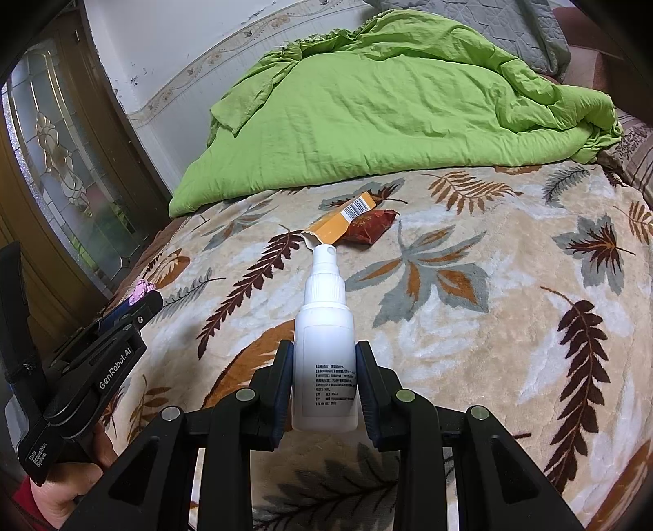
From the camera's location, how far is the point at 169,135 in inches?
34.55

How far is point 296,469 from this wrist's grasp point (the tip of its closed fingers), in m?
0.097

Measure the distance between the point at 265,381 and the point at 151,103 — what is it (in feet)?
4.416

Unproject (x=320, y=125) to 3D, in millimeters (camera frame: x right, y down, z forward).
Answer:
(-4, -339, 466)

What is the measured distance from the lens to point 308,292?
0.417ft

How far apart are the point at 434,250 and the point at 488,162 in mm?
270

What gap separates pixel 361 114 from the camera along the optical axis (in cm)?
45.8

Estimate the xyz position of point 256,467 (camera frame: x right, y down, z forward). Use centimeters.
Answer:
(-4.9, 14.0, 14.7)

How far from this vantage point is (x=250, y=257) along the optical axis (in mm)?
362

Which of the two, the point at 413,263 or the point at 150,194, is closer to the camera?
the point at 413,263

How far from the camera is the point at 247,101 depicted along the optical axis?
1.676 ft

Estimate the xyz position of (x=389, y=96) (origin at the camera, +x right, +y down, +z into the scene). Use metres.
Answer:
(0.149, -0.410, 0.426)

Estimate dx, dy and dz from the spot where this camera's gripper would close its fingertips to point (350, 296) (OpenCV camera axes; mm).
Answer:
(28, -23, 124)

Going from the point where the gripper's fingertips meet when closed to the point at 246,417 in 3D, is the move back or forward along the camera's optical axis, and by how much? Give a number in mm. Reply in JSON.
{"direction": "back", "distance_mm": 58}

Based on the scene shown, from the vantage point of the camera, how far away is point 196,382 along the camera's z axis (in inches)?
8.77

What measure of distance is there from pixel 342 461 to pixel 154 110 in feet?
4.541

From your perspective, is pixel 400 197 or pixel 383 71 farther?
pixel 383 71

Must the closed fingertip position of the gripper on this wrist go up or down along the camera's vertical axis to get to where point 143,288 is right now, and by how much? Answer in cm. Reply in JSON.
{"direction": "up", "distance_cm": 3.1}

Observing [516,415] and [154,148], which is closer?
[516,415]

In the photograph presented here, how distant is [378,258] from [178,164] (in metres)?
1.194

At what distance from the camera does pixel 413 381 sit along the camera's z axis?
0.163 meters

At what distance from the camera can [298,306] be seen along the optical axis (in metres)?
0.267

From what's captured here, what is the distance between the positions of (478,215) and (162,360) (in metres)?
0.441

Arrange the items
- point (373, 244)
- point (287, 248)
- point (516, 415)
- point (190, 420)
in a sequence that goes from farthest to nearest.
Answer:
point (287, 248) > point (373, 244) > point (516, 415) > point (190, 420)

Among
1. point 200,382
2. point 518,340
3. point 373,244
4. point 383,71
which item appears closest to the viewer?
point 518,340

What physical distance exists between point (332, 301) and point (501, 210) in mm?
259

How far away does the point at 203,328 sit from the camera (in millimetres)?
283
